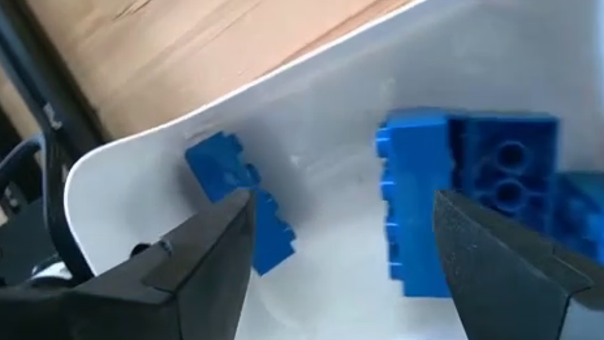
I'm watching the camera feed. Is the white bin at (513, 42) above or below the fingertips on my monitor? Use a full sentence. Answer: The white bin at (513, 42) appears above the fingertips in the image.
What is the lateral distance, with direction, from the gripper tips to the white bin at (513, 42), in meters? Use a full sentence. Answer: Lining my fingers up with the white bin at (513, 42) takes a sideways move of 0.075 m to the right.
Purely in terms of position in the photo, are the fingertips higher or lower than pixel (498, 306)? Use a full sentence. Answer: In the photo, the fingertips appear higher than pixel (498, 306).
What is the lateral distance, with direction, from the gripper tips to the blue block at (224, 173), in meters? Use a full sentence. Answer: Lining my fingers up with the blue block at (224, 173) takes a sideways move of 0.050 m to the left.
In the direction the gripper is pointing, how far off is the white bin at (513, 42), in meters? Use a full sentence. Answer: The white bin at (513, 42) lies ahead of the gripper tips, along the gripper axis, by 0.085 m.
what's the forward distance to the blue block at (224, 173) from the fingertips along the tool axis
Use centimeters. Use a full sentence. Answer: The remaining forward travel before the fingers are even with the blue block at (224, 173) is 7.4 cm.
